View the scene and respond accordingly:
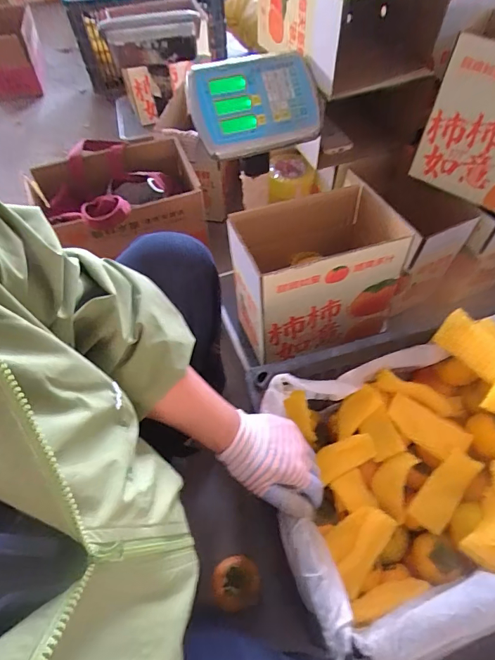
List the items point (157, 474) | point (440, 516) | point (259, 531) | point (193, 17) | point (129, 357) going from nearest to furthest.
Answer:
point (157, 474), point (129, 357), point (440, 516), point (259, 531), point (193, 17)

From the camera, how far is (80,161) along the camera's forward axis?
898 millimetres

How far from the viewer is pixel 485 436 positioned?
581mm

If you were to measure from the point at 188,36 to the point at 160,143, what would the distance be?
23.9 cm

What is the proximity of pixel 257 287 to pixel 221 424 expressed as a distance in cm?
26.6

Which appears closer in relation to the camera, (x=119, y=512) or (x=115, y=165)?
(x=119, y=512)

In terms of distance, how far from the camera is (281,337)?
0.72m

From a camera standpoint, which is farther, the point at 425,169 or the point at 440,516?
the point at 425,169

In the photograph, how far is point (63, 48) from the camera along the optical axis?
1.41m

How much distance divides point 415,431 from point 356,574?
214mm

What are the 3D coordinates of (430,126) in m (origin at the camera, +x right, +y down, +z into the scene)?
(0.376, -0.417, 0.804)

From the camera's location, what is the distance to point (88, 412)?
27.0 centimetres

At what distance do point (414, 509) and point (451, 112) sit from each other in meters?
0.72

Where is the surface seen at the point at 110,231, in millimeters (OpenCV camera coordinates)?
(-284, -205, 840)

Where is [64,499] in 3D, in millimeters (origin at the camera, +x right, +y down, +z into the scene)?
(-95, 88, 211)

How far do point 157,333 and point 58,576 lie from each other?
22.2 centimetres

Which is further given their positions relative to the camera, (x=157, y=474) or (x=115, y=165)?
(x=115, y=165)

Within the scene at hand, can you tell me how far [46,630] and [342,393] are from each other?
1.502 ft

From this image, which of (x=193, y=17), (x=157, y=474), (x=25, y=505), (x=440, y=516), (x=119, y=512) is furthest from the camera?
(x=193, y=17)

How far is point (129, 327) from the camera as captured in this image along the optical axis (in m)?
0.38

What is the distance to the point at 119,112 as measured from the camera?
4.327 ft

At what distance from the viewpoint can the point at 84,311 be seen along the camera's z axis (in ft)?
1.10

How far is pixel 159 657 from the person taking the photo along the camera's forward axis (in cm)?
25.5
